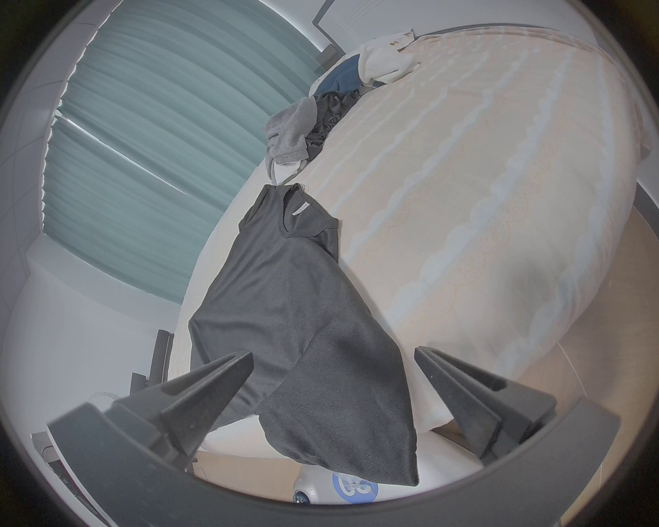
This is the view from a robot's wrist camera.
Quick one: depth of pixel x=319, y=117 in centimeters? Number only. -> 38.3
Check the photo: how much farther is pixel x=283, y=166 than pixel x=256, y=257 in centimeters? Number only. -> 6.4
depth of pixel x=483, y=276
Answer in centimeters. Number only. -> 8.9
